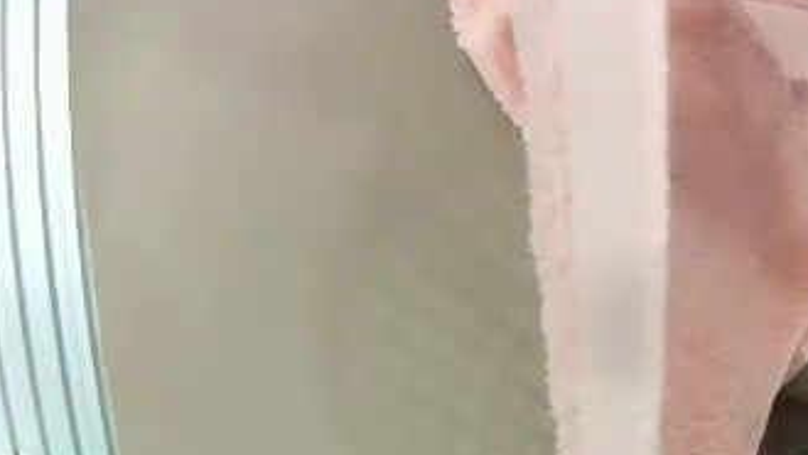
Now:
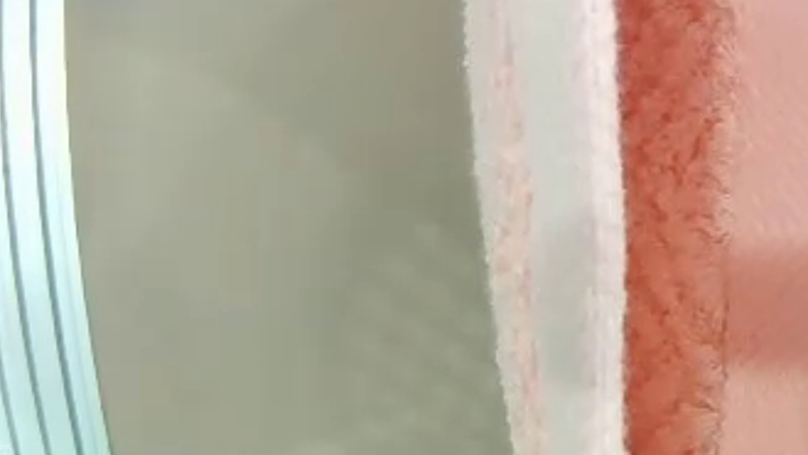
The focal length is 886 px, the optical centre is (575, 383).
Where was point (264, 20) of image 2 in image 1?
[268, 30]
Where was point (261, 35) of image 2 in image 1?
[266, 44]
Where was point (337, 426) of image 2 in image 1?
[335, 421]
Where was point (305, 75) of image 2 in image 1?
[308, 82]
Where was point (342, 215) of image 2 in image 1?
[342, 217]
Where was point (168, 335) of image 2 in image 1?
[172, 332]
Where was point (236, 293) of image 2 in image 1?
[239, 292]
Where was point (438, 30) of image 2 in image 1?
[435, 41]
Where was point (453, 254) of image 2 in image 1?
[447, 256]
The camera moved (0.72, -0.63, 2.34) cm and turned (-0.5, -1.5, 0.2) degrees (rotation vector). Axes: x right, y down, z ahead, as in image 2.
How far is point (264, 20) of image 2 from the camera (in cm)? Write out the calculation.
In image 1: (268, 30)
Lens distortion: too large to triangulate
Depth: about 44.3 cm
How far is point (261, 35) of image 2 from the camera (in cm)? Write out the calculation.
In image 1: (266, 44)
Lens distortion: too large to triangulate
Depth: about 44.5 cm
